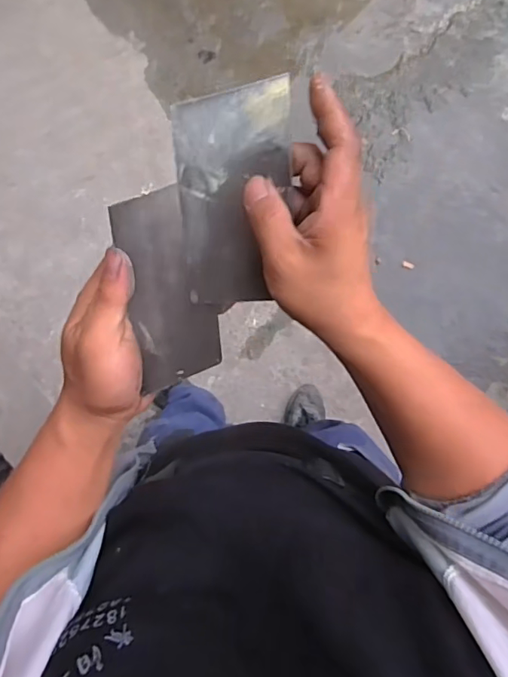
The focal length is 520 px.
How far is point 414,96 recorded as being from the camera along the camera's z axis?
56.96 inches

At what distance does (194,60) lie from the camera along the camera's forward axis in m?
1.512

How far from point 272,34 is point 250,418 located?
1084 mm

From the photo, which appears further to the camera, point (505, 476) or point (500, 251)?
point (500, 251)

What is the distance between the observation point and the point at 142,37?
1.521 m

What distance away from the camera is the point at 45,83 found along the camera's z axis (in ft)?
5.000

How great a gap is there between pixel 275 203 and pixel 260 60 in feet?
4.515

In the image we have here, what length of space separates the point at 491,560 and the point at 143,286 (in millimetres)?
253

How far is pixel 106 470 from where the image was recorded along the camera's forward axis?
1.200ft

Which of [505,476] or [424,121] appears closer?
[505,476]

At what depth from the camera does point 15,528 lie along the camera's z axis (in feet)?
1.091

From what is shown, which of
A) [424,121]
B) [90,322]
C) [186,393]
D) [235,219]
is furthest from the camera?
[424,121]

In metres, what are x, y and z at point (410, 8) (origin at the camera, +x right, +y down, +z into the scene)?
(0.438, -0.925, 1.464)

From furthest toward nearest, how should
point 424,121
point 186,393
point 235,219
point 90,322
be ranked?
point 424,121, point 186,393, point 235,219, point 90,322

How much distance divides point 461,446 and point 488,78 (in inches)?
57.57

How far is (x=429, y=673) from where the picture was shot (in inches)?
8.46

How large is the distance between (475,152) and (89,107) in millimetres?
1110

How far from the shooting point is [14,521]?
0.333 m

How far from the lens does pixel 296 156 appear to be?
1.051ft

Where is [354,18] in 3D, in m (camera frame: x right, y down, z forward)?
(0.284, -0.902, 1.472)

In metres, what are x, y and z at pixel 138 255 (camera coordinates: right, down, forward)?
(-0.073, -0.053, 0.331)

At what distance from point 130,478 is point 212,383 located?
94.3 centimetres

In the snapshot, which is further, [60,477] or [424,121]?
[424,121]
